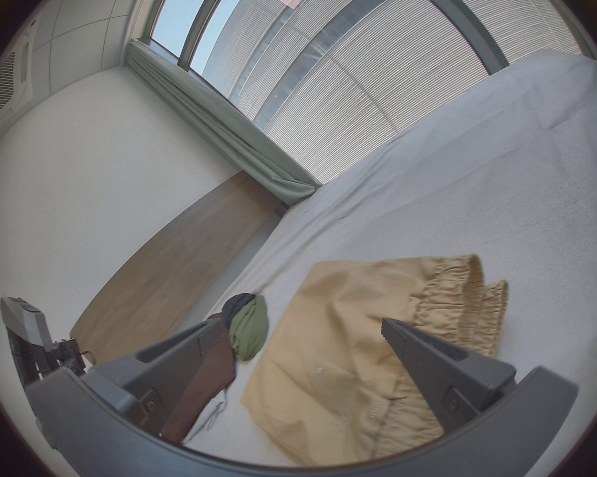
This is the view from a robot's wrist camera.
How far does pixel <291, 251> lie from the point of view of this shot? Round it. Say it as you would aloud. twenty-one inches
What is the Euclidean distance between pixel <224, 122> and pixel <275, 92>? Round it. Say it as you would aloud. fifteen inches
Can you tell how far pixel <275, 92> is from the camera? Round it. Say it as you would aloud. thirty-five inches
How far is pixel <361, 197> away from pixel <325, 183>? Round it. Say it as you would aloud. twenty-nine inches
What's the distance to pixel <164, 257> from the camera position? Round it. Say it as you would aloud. twenty-nine inches
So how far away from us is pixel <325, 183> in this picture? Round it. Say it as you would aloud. forty-five inches
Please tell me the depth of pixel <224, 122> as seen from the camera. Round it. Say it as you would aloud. thirty-eight inches
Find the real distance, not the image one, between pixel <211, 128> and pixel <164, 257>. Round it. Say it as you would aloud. thirty-seven inches
